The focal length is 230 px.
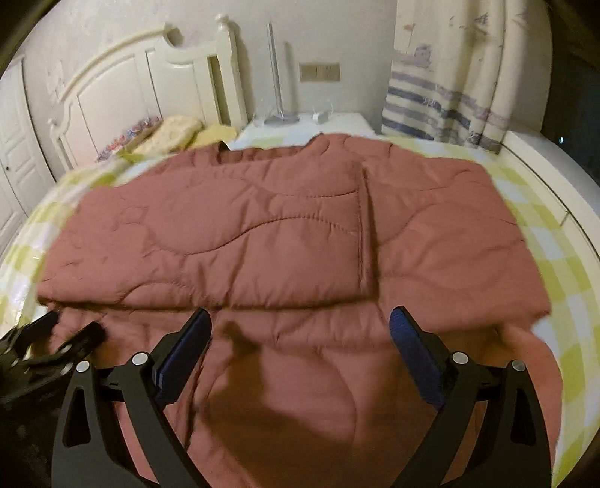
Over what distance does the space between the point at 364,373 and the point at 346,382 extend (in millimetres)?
11

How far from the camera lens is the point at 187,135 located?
81.7 centimetres

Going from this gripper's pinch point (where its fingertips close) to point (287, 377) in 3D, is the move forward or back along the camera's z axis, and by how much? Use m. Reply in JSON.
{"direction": "back", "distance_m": 0.022}

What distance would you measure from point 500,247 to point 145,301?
24.8 cm

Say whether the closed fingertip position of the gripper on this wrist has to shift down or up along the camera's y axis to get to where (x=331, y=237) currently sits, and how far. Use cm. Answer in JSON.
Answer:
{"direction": "up", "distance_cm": 4.3}

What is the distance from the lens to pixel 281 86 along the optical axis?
2.786ft

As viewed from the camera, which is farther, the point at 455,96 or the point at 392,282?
the point at 455,96

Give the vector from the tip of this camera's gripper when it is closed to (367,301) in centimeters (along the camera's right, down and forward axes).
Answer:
(3.4, -0.8, -0.9)

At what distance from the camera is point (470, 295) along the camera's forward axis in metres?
0.110

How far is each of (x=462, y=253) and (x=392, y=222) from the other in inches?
2.15

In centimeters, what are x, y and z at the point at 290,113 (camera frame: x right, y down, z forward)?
(-5.5, -61.8, 93.1)

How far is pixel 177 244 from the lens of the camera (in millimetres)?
133

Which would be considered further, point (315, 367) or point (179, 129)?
point (179, 129)

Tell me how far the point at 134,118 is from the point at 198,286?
52.63 inches

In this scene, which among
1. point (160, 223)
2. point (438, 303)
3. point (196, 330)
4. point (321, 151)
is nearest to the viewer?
point (196, 330)

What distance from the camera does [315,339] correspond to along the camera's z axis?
0.117m

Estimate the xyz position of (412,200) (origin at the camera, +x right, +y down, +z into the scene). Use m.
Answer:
(0.086, -0.037, 0.162)

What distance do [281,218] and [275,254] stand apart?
0.081ft

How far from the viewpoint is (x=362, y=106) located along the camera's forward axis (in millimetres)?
909

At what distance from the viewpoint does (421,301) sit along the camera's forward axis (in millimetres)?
115

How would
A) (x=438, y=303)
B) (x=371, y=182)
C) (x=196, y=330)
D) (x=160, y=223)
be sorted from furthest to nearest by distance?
(x=371, y=182) → (x=160, y=223) → (x=438, y=303) → (x=196, y=330)

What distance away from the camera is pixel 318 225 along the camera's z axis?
13.4 centimetres

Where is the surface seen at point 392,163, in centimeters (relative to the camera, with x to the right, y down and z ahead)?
(8.6, -8.0, 19.6)

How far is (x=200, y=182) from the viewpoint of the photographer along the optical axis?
0.558 feet

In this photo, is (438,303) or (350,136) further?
(350,136)

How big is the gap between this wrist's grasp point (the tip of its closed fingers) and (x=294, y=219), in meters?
0.055
